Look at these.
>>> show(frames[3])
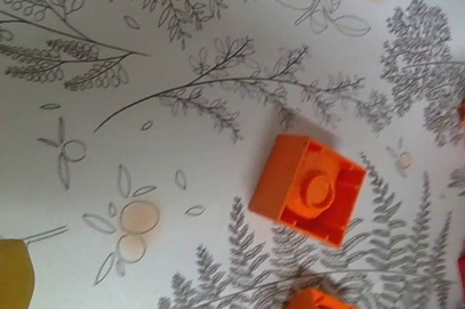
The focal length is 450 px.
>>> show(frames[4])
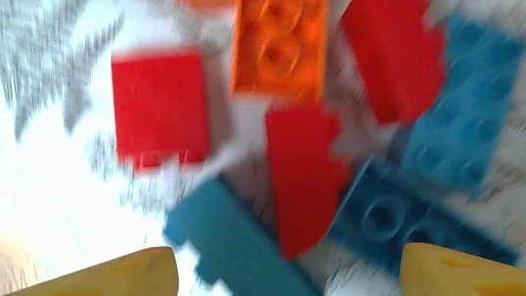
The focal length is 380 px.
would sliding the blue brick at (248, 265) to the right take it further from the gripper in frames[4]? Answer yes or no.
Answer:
no
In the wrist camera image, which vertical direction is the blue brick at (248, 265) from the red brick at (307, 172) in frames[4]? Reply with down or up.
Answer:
down
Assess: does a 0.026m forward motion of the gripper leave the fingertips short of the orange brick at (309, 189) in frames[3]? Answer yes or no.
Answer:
yes
